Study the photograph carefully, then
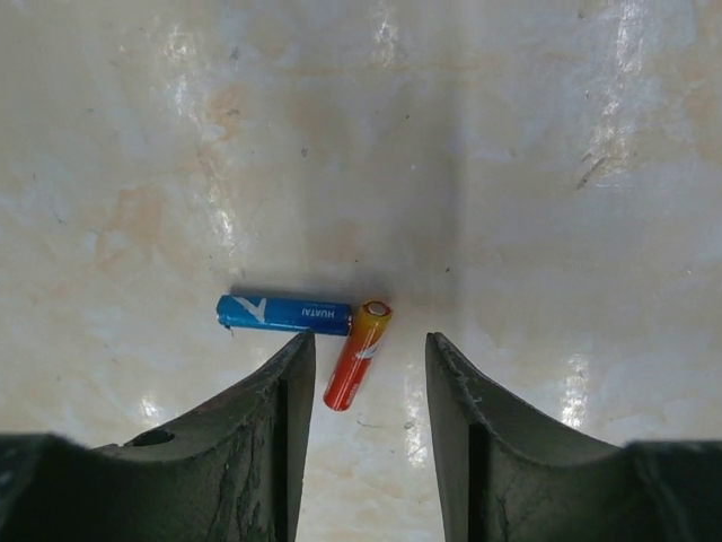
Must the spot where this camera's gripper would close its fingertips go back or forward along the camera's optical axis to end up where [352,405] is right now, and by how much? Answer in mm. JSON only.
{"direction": "forward", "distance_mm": 31}

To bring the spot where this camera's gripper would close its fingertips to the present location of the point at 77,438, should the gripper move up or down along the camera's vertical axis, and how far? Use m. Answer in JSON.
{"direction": "down", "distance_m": 0.052}

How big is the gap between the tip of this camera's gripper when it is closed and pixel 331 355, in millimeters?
26

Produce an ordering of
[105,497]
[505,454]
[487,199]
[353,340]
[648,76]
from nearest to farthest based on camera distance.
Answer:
[105,497] → [505,454] → [648,76] → [487,199] → [353,340]

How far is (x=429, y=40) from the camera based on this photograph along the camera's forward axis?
0.118m

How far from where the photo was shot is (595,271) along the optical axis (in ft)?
0.454

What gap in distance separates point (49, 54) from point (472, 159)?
119mm

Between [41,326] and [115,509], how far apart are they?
0.178 m

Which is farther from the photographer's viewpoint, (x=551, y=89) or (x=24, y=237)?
(x=24, y=237)

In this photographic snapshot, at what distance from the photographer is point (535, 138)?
0.124 metres

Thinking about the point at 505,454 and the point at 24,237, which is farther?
the point at 24,237

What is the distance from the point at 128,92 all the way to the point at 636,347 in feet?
0.551

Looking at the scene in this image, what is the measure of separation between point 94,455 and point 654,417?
17.4 cm

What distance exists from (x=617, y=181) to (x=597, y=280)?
0.030m

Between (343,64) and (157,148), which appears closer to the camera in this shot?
(343,64)

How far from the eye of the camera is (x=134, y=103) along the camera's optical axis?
0.139 metres

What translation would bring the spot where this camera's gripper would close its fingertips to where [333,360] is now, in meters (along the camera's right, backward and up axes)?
(-0.012, -0.022, -0.010)

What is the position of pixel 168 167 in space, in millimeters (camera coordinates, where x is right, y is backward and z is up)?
(-57, -147, 31)

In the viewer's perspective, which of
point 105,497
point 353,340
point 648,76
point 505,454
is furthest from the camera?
point 353,340

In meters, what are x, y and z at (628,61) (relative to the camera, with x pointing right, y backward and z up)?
(0.063, -0.112, 0.050)

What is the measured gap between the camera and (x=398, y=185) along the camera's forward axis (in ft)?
0.448

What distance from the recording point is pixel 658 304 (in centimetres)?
14.0

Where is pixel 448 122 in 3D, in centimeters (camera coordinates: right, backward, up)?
(2.3, -12.6, 3.9)

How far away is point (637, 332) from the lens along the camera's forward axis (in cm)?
14.5

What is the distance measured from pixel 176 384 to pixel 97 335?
3.4 cm

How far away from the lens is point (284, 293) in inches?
6.34

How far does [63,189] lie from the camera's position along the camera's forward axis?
0.157 m
